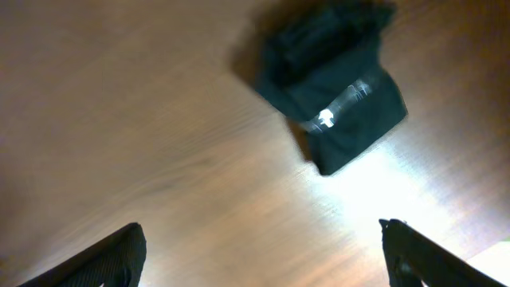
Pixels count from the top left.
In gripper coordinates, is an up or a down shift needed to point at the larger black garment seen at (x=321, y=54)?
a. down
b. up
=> b.
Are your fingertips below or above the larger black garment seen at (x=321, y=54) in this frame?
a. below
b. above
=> a.
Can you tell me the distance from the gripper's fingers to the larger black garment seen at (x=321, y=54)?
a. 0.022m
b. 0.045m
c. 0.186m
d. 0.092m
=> c.
